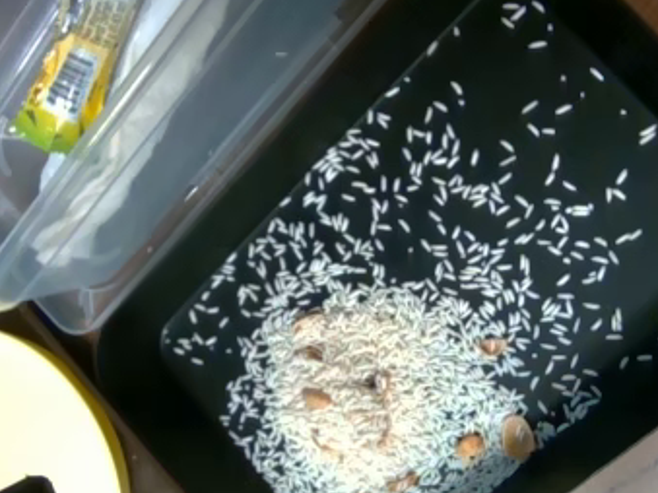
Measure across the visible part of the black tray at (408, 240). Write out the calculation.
Physical size ≈ 20.6 cm
Endpoints: (293, 111), (606, 463)
Apparent size = √((606 - 293)² + (463 - 111)²) = 471 px
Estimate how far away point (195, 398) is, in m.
0.33
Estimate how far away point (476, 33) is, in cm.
26.7
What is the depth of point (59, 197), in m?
0.23
